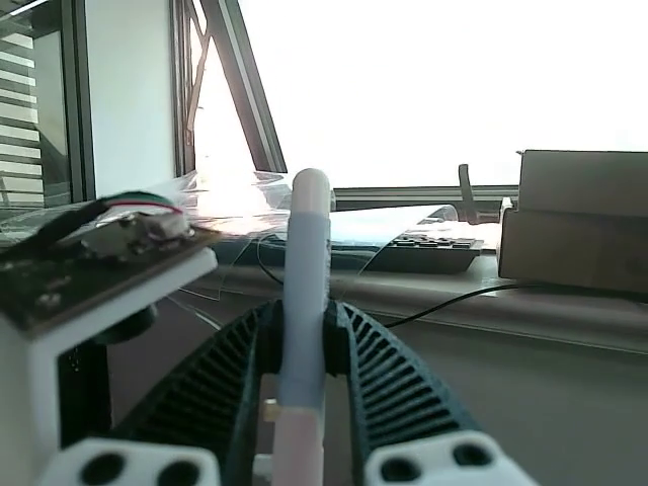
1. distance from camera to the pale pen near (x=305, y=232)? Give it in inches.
That's 5.5 inches.
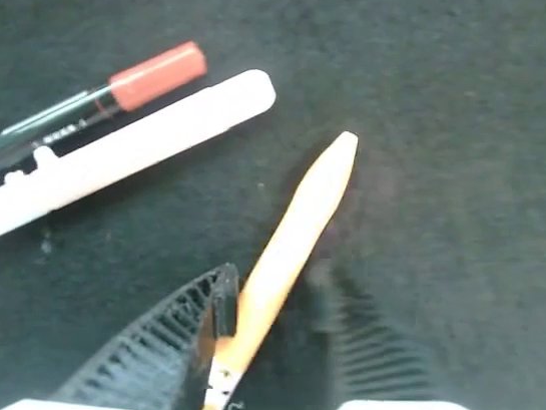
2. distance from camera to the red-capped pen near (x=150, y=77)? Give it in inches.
That's 4.9 inches.
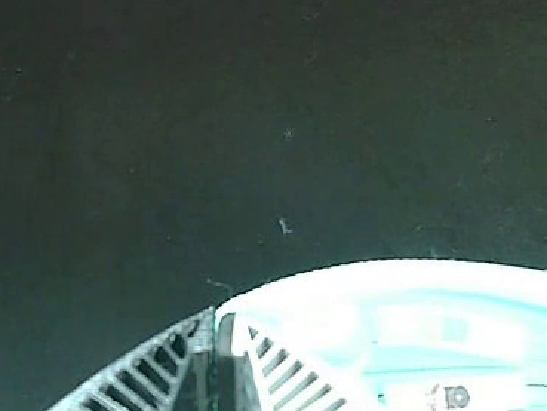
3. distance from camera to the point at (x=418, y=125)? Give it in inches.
That's 11.4 inches.
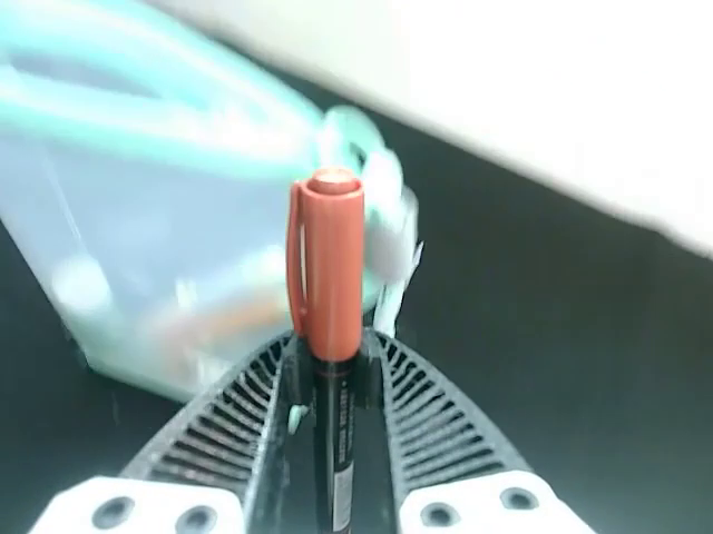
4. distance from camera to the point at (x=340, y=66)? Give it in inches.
That's 17.4 inches.
